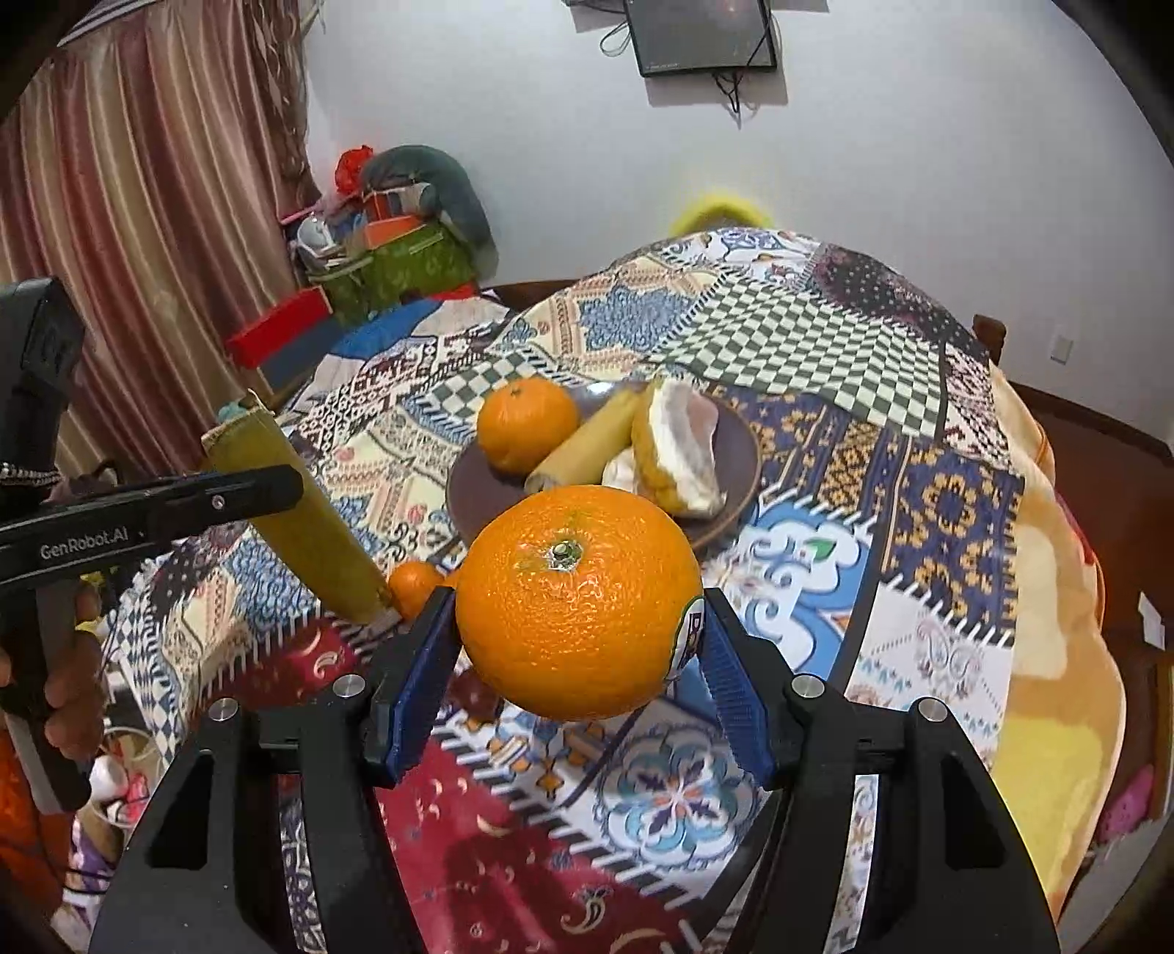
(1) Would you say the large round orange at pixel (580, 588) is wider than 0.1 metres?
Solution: no
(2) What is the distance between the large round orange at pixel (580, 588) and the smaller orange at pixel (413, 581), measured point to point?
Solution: 0.129 metres
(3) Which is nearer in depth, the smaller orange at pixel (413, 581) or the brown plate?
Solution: the smaller orange
